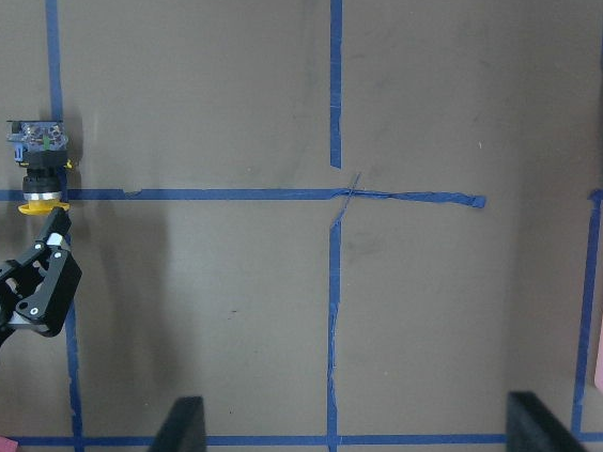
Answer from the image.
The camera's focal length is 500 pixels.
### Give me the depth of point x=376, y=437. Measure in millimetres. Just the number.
473

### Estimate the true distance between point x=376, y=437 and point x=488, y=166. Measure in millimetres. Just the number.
275

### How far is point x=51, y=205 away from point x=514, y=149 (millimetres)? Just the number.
401

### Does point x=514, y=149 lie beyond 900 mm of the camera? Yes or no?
no

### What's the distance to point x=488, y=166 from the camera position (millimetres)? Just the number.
434

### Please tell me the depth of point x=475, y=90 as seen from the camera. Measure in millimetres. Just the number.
424

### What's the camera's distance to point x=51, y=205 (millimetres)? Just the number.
423

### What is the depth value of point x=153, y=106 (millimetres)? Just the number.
431

